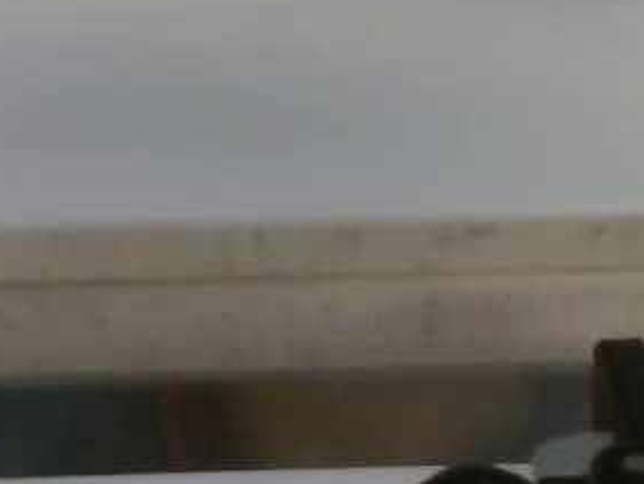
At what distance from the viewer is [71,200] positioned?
248 mm

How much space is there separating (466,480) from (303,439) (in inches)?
5.78

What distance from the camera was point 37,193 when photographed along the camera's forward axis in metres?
0.249

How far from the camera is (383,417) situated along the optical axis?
27.8 centimetres

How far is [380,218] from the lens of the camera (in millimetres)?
243

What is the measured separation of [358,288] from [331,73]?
43mm

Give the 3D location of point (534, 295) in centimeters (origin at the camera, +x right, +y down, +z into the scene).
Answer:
(4.0, 1.0, 25.6)

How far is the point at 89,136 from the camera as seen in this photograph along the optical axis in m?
0.257

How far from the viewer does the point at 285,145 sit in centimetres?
25.3

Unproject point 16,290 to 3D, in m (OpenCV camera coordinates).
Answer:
(-0.056, 0.009, 0.257)

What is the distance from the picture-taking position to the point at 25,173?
0.828 feet

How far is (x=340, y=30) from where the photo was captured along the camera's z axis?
272mm

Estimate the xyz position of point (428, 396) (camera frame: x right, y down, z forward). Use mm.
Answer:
(21, 31, 276)

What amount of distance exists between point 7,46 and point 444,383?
0.358 ft

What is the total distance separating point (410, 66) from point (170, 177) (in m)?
0.052

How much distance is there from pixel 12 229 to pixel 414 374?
0.083 m

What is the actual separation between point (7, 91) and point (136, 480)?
0.082 m

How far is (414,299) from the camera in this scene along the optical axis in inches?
10.15
